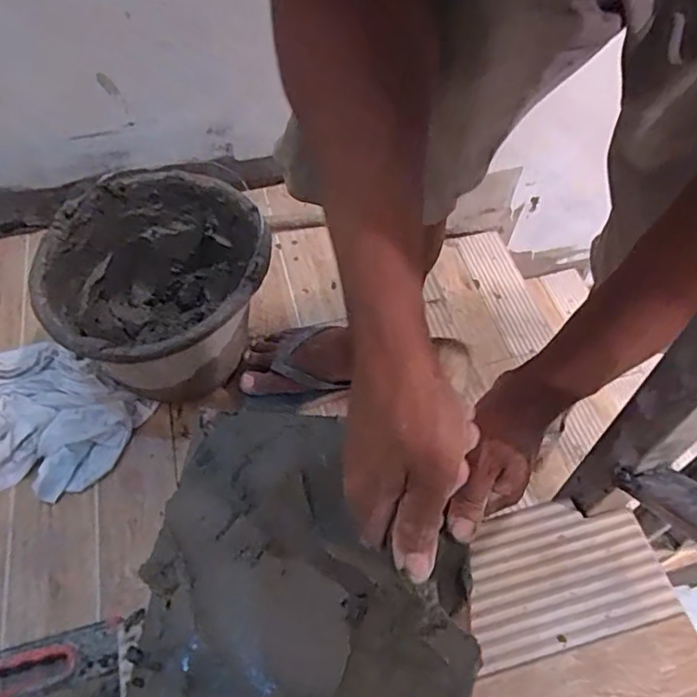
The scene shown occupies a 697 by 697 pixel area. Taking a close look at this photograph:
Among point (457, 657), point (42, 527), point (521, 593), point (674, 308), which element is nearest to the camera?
point (457, 657)

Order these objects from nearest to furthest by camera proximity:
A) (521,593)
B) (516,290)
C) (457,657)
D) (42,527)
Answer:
(457,657) < (521,593) < (42,527) < (516,290)

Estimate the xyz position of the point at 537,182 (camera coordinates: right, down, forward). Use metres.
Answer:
(0.385, -0.339, 1.200)

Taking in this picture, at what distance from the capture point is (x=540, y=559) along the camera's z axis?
0.448 metres

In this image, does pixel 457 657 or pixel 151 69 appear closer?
pixel 457 657

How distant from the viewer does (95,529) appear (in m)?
0.712

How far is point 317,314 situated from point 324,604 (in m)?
0.521

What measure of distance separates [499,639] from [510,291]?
893 mm

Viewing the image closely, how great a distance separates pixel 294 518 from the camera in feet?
1.449

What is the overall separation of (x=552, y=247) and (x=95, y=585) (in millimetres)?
1180

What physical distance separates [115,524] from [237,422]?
332 millimetres

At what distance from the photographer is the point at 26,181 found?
0.903 m

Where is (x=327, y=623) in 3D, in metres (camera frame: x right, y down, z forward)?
(-0.015, 0.189, 0.405)

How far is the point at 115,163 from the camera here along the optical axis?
913 mm

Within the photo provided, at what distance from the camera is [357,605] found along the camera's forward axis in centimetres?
40.6

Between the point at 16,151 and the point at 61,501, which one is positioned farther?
the point at 16,151

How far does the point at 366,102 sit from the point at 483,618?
35.4cm

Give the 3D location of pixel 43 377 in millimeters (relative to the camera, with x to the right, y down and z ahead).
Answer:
(-413, 39, 798)

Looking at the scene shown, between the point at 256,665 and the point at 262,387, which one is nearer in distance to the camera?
the point at 256,665

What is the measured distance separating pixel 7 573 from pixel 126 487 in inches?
6.15

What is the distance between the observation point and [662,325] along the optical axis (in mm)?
386

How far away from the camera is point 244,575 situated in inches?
16.58

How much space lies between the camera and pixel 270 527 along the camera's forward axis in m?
0.441
